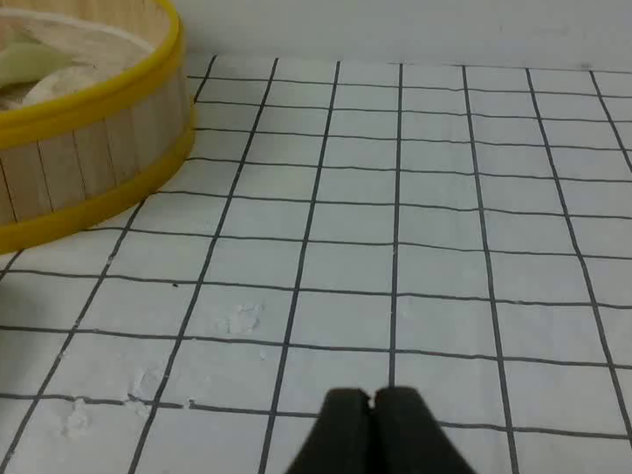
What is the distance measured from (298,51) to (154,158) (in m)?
0.21

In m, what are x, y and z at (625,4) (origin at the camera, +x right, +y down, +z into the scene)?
(0.226, -0.169, 0.575)

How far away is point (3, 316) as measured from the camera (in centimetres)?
36.9

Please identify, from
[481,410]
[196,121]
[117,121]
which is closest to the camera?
[481,410]

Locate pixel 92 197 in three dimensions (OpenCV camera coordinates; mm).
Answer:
(-118, -21, 422)

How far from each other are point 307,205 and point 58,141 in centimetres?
13.8

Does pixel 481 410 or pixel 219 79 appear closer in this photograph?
pixel 481 410

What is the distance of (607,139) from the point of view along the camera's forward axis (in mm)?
519

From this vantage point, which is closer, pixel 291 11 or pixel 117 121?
pixel 117 121

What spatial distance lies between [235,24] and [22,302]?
1.017 feet

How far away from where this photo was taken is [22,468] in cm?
29.8

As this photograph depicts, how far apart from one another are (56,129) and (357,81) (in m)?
0.26

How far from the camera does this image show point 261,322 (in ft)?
1.21

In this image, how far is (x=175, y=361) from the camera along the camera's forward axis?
1.136 feet

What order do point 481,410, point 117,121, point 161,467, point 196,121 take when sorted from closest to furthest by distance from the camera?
point 481,410 < point 161,467 < point 117,121 < point 196,121

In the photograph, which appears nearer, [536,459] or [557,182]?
[536,459]

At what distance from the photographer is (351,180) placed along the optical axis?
473 mm

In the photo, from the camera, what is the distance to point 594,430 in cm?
32.0

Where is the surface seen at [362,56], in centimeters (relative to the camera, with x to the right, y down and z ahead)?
(3.6, -14.1, 61.5)

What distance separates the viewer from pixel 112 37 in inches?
22.05

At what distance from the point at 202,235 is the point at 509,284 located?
163 mm

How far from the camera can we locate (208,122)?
0.53m

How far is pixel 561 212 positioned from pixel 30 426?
0.30 meters
